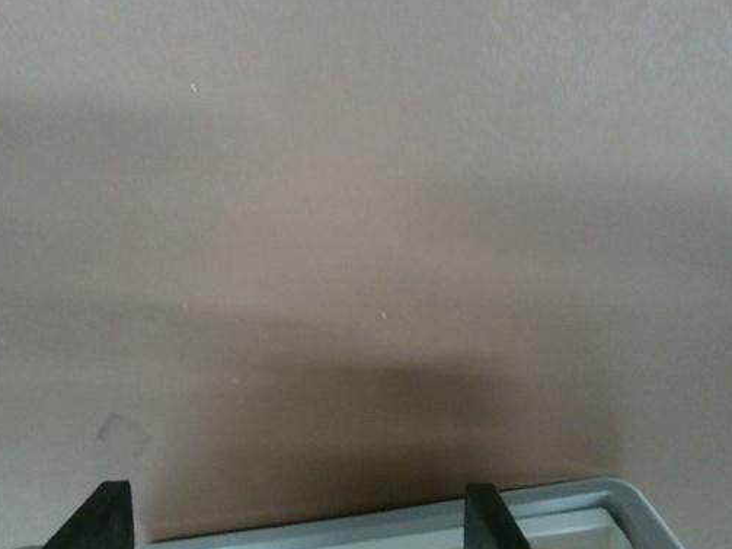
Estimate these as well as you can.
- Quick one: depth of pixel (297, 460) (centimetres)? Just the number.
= 29.3
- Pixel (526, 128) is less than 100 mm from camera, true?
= no
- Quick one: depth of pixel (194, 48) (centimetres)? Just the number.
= 22.5
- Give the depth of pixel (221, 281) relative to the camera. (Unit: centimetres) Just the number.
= 25.8
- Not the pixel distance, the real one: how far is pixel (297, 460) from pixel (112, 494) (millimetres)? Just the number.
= 166
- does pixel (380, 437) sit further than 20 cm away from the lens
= yes
